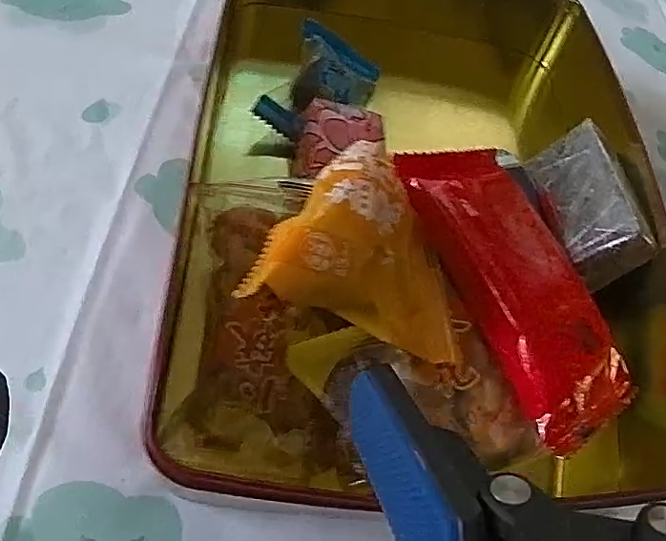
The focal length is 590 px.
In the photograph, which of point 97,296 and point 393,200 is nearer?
point 393,200

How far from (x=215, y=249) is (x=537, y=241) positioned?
114mm

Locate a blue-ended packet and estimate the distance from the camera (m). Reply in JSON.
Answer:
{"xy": [335, 71], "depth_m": 0.236}

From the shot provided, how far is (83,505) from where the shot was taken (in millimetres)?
162

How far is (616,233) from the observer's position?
0.198 metres

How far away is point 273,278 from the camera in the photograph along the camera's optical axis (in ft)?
0.454

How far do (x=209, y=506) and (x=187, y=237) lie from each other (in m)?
0.085

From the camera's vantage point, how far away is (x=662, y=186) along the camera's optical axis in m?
0.286

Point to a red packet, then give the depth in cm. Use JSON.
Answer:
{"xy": [518, 276], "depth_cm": 18.7}

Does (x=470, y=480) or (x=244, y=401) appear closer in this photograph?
(x=470, y=480)

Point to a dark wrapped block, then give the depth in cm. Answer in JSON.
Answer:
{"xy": [589, 204], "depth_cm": 21.3}

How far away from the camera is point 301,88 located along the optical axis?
9.28 inches

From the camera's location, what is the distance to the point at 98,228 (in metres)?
0.207

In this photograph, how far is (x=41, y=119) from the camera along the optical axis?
0.732 feet

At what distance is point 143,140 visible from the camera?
229 millimetres

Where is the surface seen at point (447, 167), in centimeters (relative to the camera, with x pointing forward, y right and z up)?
(20.4, 4.2, 3.5)

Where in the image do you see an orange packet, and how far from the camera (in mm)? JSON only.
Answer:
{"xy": [350, 253], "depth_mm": 149}

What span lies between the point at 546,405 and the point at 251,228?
0.106m

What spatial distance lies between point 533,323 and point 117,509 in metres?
0.141

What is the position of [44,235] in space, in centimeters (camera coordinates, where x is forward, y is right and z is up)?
(20.0, -10.7, 1.2)

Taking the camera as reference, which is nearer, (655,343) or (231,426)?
(231,426)
